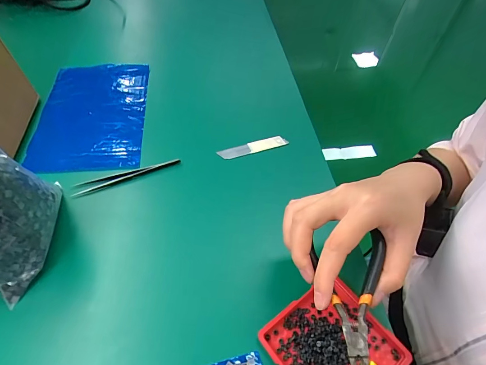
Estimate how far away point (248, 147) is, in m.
0.406
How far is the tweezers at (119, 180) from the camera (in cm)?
36.6
